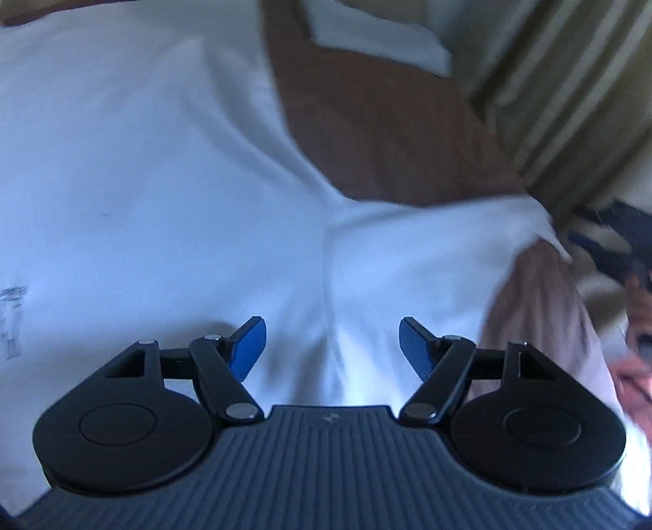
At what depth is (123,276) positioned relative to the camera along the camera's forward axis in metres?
0.16

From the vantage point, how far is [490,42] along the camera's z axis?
1.806ft

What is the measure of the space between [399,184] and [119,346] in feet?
1.00

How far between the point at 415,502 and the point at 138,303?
18.1 centimetres

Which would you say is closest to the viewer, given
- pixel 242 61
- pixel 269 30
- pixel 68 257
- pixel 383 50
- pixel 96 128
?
pixel 68 257

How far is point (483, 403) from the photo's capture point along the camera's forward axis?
0.06 meters

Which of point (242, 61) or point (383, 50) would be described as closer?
point (242, 61)

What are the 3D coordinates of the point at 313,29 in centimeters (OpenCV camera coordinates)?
(-2.6, -40.1, 39.5)

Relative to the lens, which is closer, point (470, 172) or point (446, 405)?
point (446, 405)

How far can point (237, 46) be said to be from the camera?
0.857ft

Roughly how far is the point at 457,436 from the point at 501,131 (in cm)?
87.7

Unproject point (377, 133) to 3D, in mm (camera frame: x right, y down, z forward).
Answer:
(59, -167, 348)

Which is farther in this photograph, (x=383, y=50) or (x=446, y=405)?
(x=383, y=50)

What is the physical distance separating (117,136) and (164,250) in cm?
12.2

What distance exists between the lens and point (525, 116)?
61.4cm

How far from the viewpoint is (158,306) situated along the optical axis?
166 millimetres

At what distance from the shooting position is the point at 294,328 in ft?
0.65

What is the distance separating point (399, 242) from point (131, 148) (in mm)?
243

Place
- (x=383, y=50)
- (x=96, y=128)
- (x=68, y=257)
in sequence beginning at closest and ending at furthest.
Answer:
(x=68, y=257) → (x=96, y=128) → (x=383, y=50)

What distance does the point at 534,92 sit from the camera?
0.56m

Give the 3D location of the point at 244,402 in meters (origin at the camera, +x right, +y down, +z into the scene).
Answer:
(-0.020, 0.032, 0.066)

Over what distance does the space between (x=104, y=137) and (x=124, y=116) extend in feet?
0.10

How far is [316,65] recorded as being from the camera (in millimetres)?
362
